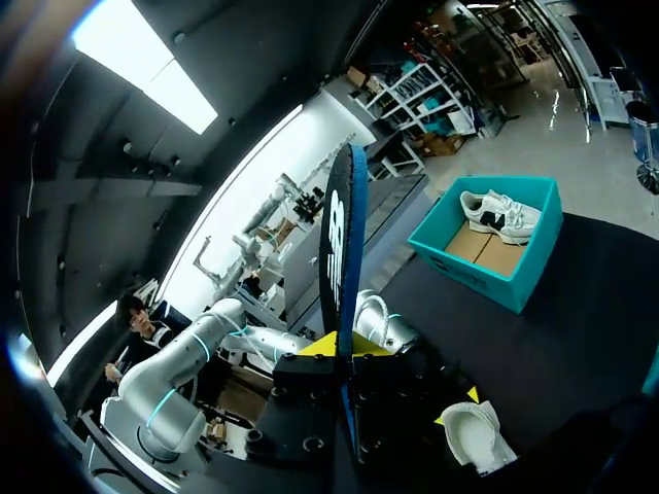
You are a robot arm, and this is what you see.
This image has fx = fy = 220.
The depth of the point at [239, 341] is 0.54 m.
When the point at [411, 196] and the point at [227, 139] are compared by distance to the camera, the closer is the point at [411, 196].
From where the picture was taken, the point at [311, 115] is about 3.97 m away.
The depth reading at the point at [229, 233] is 4.10 m.
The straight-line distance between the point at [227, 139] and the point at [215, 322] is 4.63 m.
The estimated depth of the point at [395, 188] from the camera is 1.43 m.
